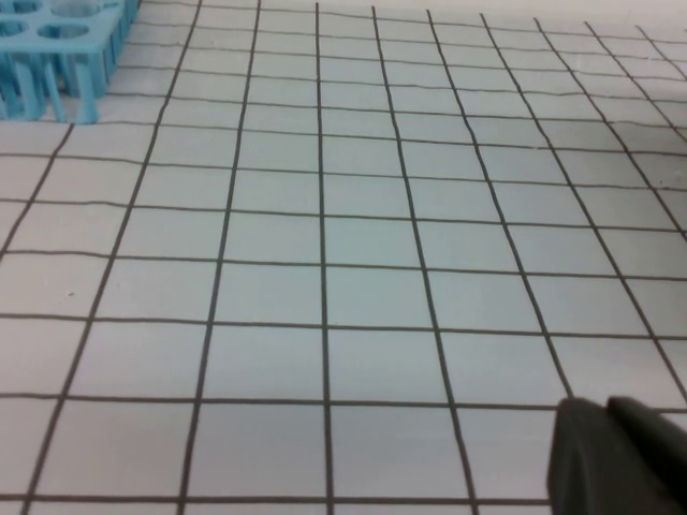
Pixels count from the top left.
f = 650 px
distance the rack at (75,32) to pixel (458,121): 23cm
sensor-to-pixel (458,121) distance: 42cm
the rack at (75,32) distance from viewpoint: 36cm
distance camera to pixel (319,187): 35cm
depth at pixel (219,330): 27cm
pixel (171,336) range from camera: 26cm
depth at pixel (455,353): 27cm
